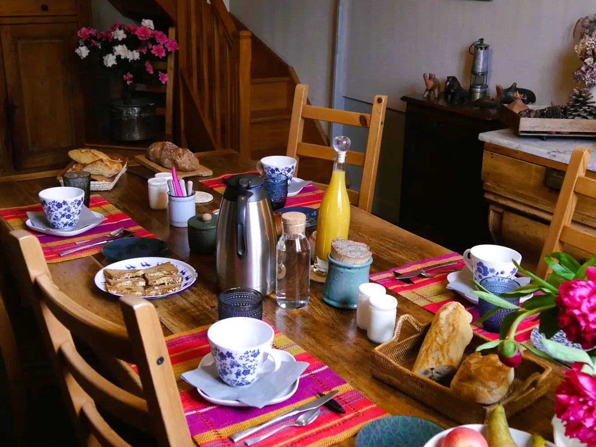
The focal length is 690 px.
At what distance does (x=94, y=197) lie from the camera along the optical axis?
2.13m

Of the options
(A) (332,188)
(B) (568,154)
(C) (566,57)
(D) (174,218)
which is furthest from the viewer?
(C) (566,57)

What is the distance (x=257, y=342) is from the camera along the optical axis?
3.81ft

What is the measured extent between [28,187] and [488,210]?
1.77 m

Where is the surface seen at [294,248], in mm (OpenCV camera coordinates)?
(-7, 52, 1430)

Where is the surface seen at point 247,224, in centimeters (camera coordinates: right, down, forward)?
(-10, 0, 142)

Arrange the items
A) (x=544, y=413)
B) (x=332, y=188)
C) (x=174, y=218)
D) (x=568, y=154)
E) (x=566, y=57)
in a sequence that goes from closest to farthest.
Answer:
1. (x=544, y=413)
2. (x=332, y=188)
3. (x=174, y=218)
4. (x=568, y=154)
5. (x=566, y=57)

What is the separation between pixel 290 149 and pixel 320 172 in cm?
184

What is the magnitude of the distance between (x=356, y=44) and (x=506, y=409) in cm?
334

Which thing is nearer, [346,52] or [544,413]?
[544,413]

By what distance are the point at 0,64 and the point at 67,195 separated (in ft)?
9.74

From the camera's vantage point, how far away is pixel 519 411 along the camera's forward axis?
3.53 ft

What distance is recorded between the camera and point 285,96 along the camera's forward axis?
15.3 feet

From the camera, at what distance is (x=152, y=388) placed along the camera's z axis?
86cm

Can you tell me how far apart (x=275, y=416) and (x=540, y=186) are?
172 cm

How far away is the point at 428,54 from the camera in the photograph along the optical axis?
11.8 feet

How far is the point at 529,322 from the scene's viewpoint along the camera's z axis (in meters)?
1.38

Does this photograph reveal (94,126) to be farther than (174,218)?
Yes

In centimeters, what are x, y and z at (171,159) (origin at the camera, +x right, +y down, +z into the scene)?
(-42, -21, 234)

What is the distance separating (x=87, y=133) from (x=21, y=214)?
2.91 meters

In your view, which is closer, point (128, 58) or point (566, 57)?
point (566, 57)

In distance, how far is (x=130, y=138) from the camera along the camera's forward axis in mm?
4435

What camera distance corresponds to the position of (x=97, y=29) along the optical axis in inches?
199
